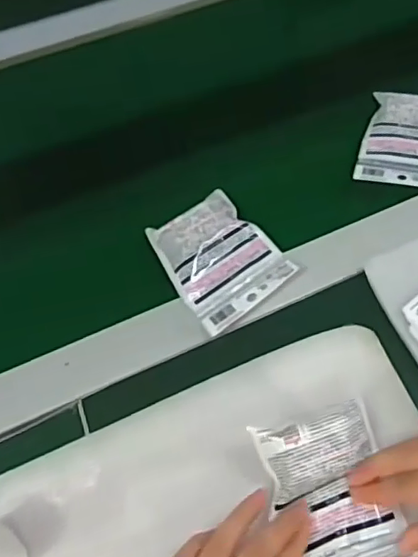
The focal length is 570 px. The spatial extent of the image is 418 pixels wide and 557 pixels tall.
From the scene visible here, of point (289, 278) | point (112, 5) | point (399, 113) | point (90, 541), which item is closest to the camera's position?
point (90, 541)

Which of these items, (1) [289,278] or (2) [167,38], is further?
(2) [167,38]

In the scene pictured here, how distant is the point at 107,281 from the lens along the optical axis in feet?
2.782

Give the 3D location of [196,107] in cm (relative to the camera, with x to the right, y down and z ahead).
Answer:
(-1.5, -25.7, 85.0)

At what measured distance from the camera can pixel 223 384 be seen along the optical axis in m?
0.484

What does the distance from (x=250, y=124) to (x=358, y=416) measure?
1.822 ft

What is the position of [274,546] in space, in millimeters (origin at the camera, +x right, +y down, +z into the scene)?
(46, 174, 391)

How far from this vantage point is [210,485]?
1.526ft

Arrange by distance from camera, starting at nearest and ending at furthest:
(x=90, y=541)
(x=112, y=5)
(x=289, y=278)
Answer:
1. (x=90, y=541)
2. (x=289, y=278)
3. (x=112, y=5)

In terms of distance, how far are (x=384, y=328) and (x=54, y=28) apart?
675 millimetres

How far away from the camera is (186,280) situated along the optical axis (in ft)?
1.753

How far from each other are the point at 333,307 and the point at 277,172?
42.2 cm

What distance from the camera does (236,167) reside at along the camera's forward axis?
873 mm

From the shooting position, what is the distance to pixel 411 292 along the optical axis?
0.473 metres

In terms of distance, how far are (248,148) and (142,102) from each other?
168 millimetres

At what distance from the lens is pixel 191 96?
0.845 meters

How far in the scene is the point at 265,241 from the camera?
539 millimetres

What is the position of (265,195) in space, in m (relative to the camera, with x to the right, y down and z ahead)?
(0.090, -0.131, 0.879)

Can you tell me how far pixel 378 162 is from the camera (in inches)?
21.84

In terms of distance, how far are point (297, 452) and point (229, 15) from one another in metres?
0.641

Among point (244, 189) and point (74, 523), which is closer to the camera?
point (74, 523)

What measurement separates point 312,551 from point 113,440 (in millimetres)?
167

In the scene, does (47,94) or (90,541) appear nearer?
(90,541)
